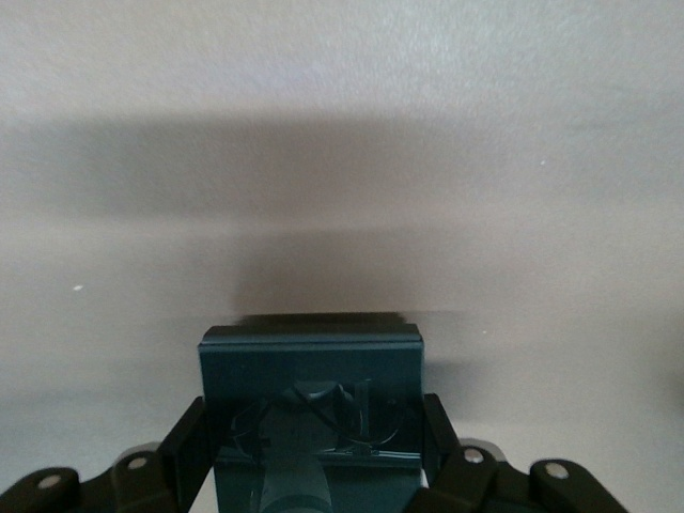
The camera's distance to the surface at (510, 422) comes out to 165mm.
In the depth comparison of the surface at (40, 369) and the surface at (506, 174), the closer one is the surface at (506, 174).
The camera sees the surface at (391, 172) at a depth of 131mm.
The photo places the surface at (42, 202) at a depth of 135mm.
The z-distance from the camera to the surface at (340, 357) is 126mm.
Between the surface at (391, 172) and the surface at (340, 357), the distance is 60mm.
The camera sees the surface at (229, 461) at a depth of 134mm.
